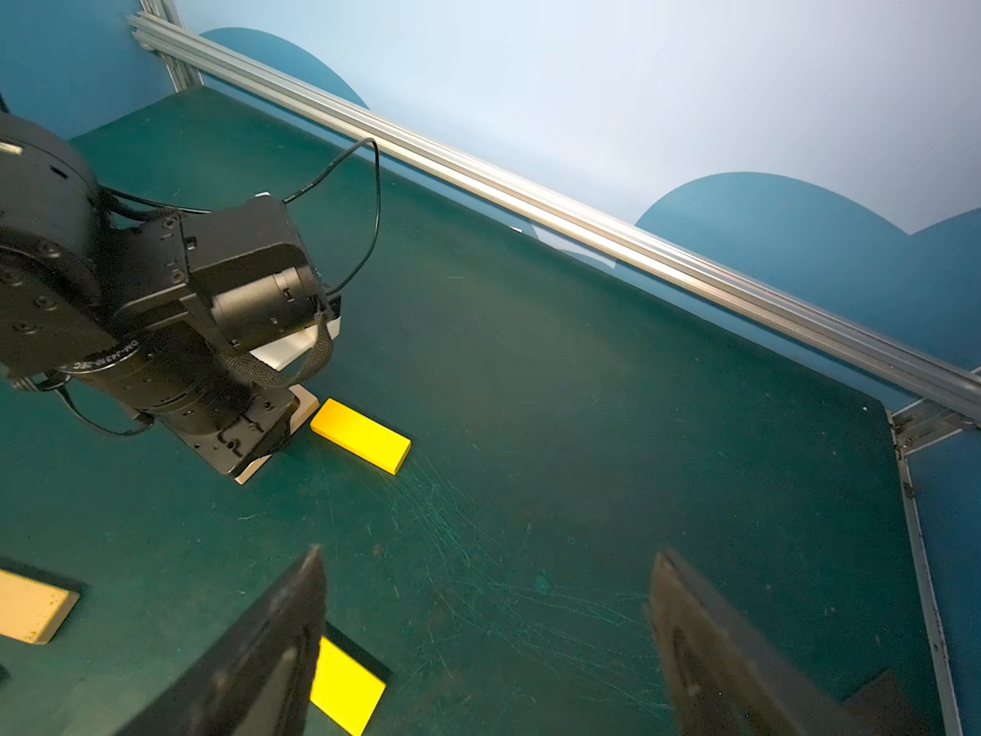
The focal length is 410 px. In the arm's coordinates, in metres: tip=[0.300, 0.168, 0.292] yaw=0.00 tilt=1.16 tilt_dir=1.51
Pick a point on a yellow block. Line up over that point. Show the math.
Yellow block: pixel (0, 601)
Spot straight below the gripper: (428, 680)
Error right in the image ≈ -0.303 m
Error up in the image ≈ 0.037 m
Image right, in the arm's axes = (cos(yaw), sin(yaw)) = (cos(0.00), sin(0.00)) = (1.000, 0.000)
Image up, in the arm's axes = (-sin(yaw), cos(yaw)) = (0.000, 1.000)
Move = error right * image right + error up * image up = -0.303 * (1.000, 0.000) + 0.037 * (0.000, 1.000) = (-0.303, 0.037) m
Target = tip + move = (0.300, 0.168) + (-0.303, 0.037) = (-0.003, 0.205) m
Distance to move = sqrt((-0.303)^2 + 0.037^2) = 0.305 m
Already lined up (within 0.02 m)? 0.305 >= 0.02, so no
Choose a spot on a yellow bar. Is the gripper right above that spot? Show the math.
Yellow bar: pixel (340, 422)
Spot straight below the gripper: (428, 680)
Error right in the image ≈ -0.102 m
Error up in the image ≈ 0.186 m
Image right, in the arm's axes = (cos(yaw), sin(yaw)) = (cos(0.00), sin(0.00)) = (1.000, 0.000)
Image up, in the arm's axes = (-sin(yaw), cos(yaw)) = (0.000, 1.000)
Move = error right * image right + error up * image up = -0.102 * (1.000, 0.000) + 0.186 * (0.000, 1.000) = (-0.102, 0.186) m
Target = tip + move = (0.300, 0.168) + (-0.102, 0.186) = (0.198, 0.354) m
Distance to move = sqrt((-0.102)^2 + 0.186^2) = 0.212 m
Lined up (within 0.02 m)? 0.212 >= 0.02, so no
